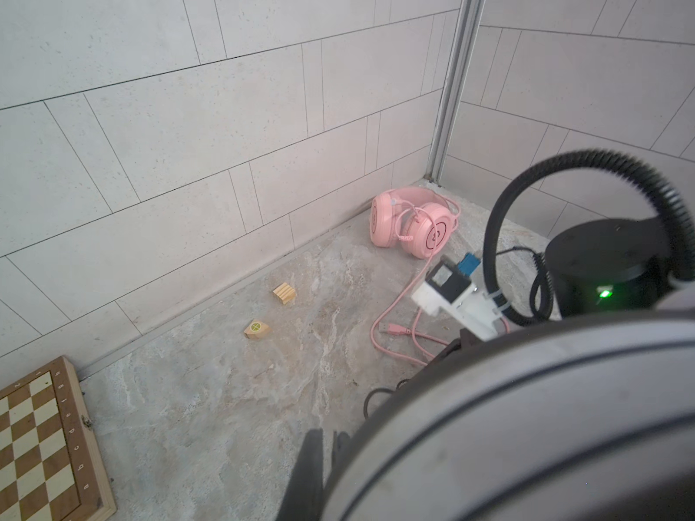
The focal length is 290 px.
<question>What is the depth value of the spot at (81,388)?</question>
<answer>The depth is 39.7 cm.</answer>
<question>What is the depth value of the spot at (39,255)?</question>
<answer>The depth is 33.9 cm.</answer>
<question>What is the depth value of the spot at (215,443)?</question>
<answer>The depth is 35.5 cm.</answer>
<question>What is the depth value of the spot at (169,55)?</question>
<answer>The depth is 34.7 cm.</answer>
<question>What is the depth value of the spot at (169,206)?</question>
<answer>The depth is 42.5 cm.</answer>
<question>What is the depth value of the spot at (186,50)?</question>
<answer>The depth is 35.6 cm.</answer>
